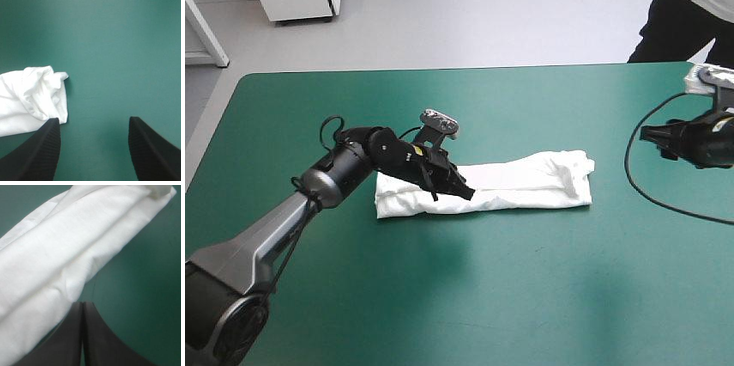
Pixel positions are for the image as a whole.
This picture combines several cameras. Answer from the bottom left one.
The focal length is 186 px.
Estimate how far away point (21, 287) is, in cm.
21.1
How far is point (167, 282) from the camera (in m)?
0.27
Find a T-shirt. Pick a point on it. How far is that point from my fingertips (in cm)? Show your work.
Where the fingertips would meet: at (84, 315), depth ≈ 12.0 cm
T-shirt: at (50, 260), depth ≈ 22.4 cm
Ahead = object depth - fingertip depth = 22.4 - 12.0 = 10.4 cm
Right of the fingertips ≈ -4.0 cm
Down from the fingertips ≈ -3.8 cm
Distance = sqrt(ahead^2 + right^2 + down^2) = sqrt(10.4^2 + (-4.0)^2 + (-3.8)^2) = 11.8 cm
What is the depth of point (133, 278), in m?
0.26
